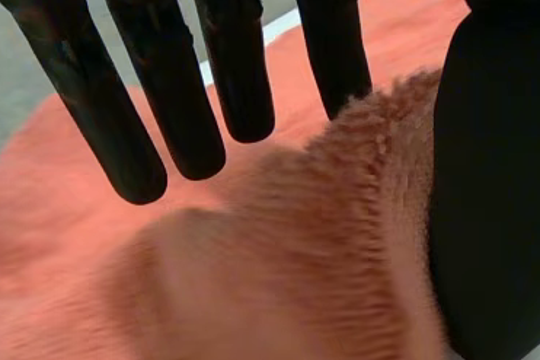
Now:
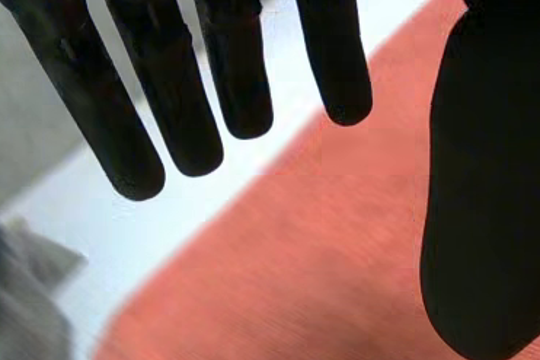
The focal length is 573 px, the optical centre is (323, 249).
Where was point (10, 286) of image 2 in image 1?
out of view
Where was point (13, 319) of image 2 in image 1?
out of view
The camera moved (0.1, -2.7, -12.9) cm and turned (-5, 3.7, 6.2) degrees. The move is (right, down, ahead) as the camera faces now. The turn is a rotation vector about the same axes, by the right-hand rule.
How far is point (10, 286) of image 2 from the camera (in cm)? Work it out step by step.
In image 1: out of view, so can't triangulate
Depth ≈ 33.3 cm
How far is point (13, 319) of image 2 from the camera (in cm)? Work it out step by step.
In image 1: out of view, so can't triangulate
Depth ≈ 31.0 cm
